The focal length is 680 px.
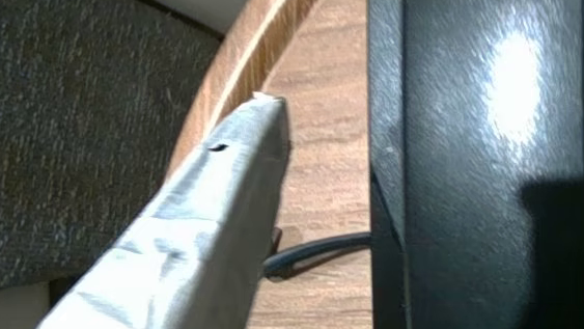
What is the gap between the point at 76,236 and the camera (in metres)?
0.582

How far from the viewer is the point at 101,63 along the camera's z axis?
2.024 ft

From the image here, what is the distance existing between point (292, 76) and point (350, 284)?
0.070 meters

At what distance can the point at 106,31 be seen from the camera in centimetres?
62.5

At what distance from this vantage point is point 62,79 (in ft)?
1.896

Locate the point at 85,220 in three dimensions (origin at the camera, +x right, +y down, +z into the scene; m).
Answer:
(-0.162, 0.045, 0.592)

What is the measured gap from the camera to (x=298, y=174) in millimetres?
222

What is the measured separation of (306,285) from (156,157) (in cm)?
47.6

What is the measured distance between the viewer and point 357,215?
0.687 feet

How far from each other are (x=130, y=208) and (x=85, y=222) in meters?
0.053

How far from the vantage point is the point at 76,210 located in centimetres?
58.3

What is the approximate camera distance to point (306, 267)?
8.67 inches

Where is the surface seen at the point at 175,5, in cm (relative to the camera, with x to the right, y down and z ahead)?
(-11.6, -16.7, 74.5)

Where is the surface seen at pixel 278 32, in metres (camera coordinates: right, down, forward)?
(-0.003, -0.043, 0.224)

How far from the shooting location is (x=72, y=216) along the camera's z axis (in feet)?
1.898
